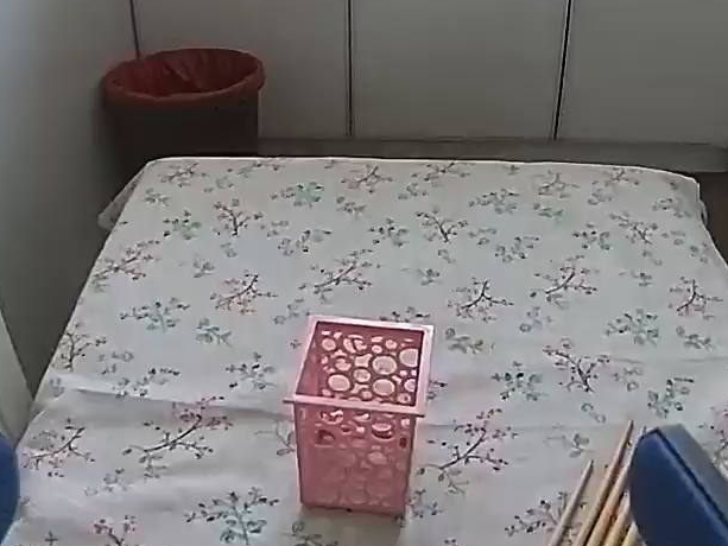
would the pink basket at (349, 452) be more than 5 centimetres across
Yes

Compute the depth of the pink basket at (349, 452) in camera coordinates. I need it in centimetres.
Roughly 41 centimetres

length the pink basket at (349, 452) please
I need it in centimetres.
Roughly 12 centimetres

